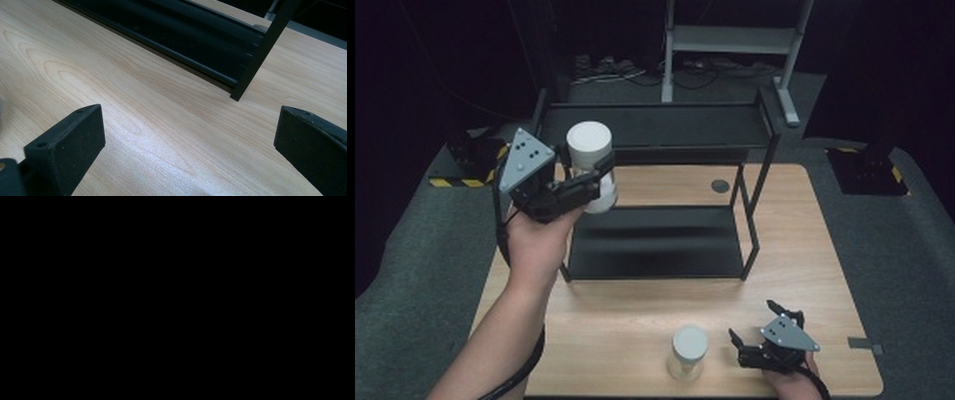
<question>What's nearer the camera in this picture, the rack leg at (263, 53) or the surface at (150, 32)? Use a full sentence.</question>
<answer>Of the rack leg at (263, 53) and the surface at (150, 32), the camera is closer to the rack leg at (263, 53).</answer>
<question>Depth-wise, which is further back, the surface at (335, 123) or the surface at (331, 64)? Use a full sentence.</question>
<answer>Out of the surface at (335, 123) and the surface at (331, 64), the one further from the camera is the surface at (331, 64).</answer>
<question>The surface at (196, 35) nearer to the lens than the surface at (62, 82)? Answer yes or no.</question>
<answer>no</answer>
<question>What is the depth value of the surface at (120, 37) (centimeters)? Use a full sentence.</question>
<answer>Looking through the camera, the surface at (120, 37) is about 30.4 cm away.</answer>
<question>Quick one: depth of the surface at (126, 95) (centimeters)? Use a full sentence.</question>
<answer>From the look of it, the surface at (126, 95) is 22.0 cm from the camera.</answer>
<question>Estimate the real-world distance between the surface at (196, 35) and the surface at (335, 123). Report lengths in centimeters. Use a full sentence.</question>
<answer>The direct distance between the surface at (196, 35) and the surface at (335, 123) works out to 24.8 cm.</answer>
